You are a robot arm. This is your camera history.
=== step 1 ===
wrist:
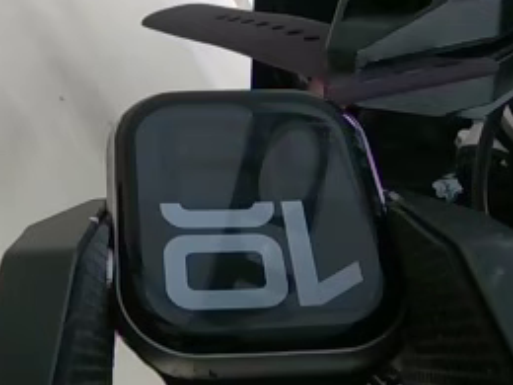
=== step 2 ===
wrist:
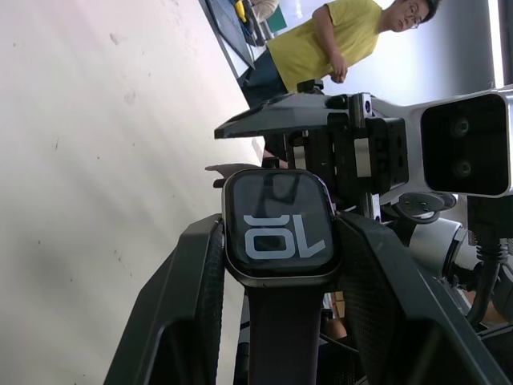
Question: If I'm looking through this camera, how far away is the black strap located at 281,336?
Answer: approximately 9.0 cm

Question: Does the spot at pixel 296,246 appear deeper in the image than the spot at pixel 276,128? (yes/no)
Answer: no

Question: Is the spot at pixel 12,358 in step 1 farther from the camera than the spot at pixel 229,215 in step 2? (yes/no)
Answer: no

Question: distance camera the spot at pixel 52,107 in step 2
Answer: approximately 18.1 cm

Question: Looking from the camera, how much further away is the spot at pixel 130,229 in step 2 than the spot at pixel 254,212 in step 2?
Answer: approximately 10.3 cm

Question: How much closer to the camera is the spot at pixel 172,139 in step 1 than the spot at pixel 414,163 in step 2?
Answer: 5.7 cm

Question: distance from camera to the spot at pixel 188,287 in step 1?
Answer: approximately 8.8 cm

